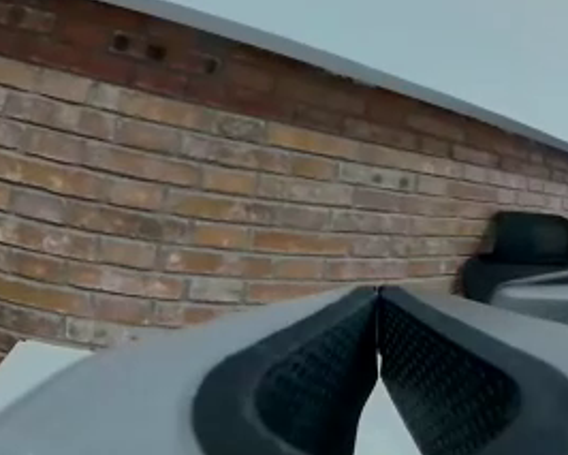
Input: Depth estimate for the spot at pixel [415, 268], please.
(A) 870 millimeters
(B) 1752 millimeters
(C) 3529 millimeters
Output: A
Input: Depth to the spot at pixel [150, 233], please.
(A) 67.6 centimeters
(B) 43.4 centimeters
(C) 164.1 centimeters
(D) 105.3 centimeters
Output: A
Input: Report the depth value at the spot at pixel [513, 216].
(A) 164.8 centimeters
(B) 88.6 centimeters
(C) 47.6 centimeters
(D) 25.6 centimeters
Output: B
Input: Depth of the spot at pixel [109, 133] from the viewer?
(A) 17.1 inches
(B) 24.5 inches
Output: B
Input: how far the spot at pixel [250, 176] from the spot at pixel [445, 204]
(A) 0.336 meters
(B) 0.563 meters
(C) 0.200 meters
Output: B
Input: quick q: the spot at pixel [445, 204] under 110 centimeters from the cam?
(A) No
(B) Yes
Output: B
